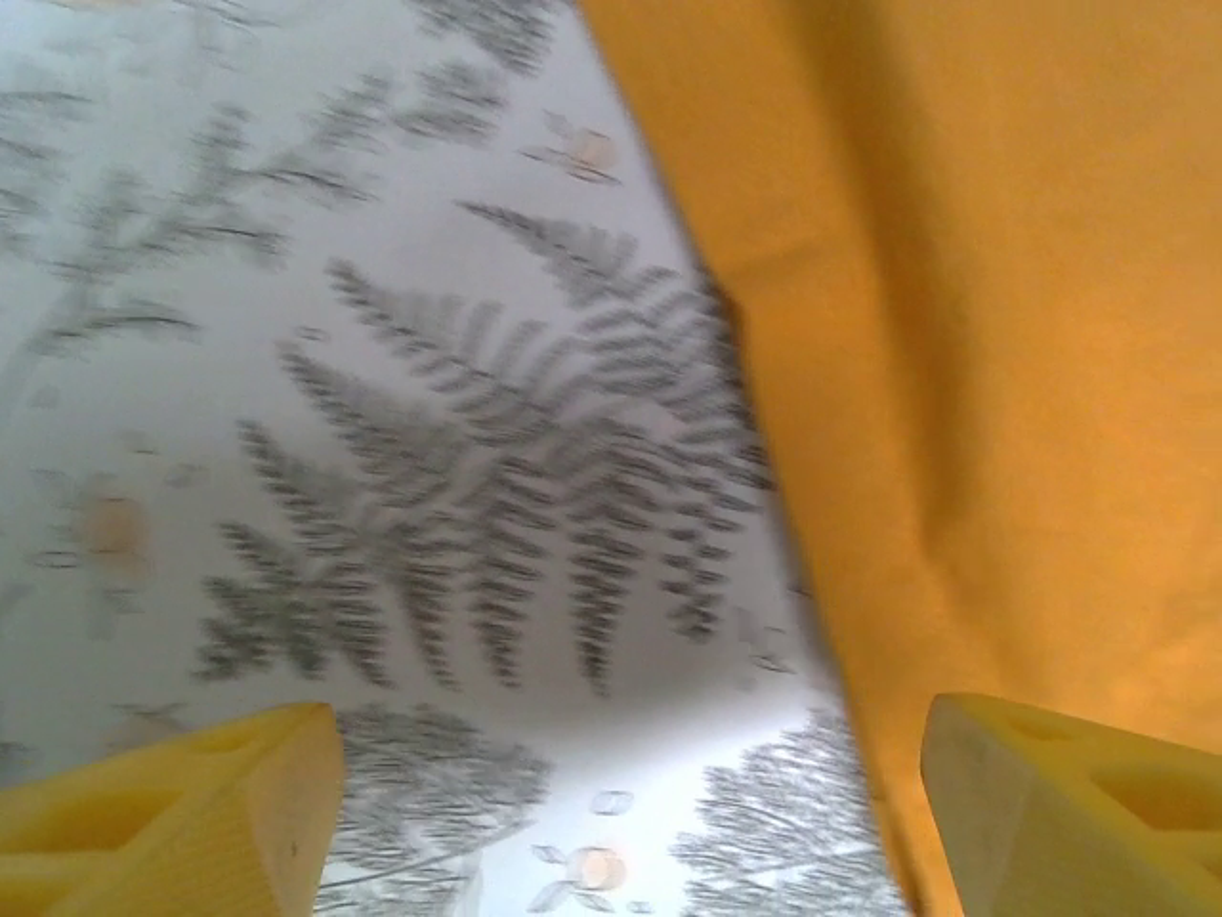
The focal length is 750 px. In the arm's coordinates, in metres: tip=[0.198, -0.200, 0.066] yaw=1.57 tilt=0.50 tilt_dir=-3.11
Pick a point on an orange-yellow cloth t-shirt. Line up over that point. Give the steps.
Orange-yellow cloth t-shirt: pixel (951, 201)
Spot straight below the gripper: (634, 644)
Offset right in the image ~ 0.061 m
Offset up in the image ~ 0.084 m
Image right, in the arm's axes = (cos(yaw), sin(yaw)) = (cos(1.57), sin(1.57)) = (0.001, 1.000)
Image up, in the arm's axes = (-sin(yaw), cos(yaw)) = (-1.000, 0.001)
Move = offset right * image right + offset up * image up = 0.061 * (0.001, 1.000) + 0.084 * (-1.000, 0.001) = (-0.084, 0.061) m
Target = tip + move = (0.198, -0.200) + (-0.084, 0.061) = (0.114, -0.139) m
Length of the move = sqrt((-0.084)**2 + 0.061**2) = 0.104 m
Lined up to begin with (within 0.02 m)? 0.104 >= 0.02, so no
